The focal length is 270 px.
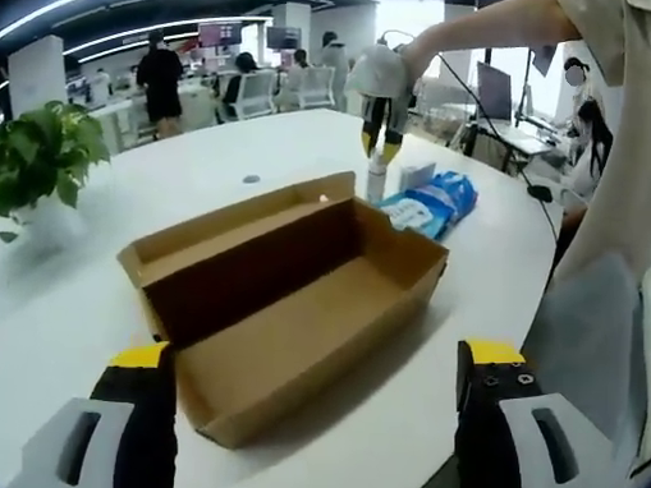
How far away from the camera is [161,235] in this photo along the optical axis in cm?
35.0

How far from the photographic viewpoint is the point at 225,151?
733 mm

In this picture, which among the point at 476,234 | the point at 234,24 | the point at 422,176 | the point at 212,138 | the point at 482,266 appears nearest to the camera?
the point at 482,266

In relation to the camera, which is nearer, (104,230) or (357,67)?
(357,67)

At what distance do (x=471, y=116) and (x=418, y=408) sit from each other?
1.129 meters

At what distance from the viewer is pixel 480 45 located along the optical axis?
0.259 m

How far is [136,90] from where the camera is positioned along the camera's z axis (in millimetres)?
1984

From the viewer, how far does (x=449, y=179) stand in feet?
1.667

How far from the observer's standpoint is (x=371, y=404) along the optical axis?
9.14 inches

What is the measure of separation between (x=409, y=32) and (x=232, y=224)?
224.33 inches

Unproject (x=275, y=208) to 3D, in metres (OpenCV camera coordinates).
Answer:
(-0.087, -0.061, 0.463)

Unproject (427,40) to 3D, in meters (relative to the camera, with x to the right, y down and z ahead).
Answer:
(0.149, -0.285, 0.282)

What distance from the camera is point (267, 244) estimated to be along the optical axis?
30.2 cm

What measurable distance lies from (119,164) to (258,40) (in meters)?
5.979

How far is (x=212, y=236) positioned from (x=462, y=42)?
483mm

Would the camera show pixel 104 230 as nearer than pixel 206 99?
Yes

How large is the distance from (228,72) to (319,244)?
3208 mm

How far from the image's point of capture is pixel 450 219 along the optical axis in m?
0.461

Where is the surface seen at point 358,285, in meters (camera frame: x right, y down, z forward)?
(0.044, 0.056, 0.356)

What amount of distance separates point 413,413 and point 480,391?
19.8 cm

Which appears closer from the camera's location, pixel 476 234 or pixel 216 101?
pixel 476 234

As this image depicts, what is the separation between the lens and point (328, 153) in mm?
732

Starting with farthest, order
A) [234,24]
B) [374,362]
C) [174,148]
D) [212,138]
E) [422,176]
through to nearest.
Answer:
[234,24] → [212,138] → [174,148] → [422,176] → [374,362]
